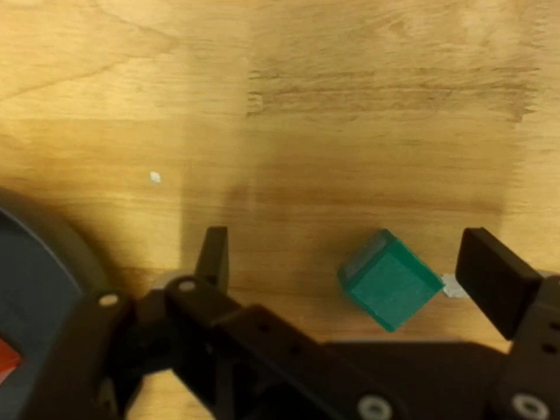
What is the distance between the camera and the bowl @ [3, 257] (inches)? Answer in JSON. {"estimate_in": 8.9}
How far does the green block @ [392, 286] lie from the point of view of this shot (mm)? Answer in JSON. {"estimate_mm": 196}
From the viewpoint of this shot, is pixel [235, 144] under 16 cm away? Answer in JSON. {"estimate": false}
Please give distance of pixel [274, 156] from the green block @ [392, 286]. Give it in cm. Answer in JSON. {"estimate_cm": 8.4}
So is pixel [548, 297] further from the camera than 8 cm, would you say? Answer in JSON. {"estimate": true}
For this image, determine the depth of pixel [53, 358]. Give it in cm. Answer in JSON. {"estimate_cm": 8.5}
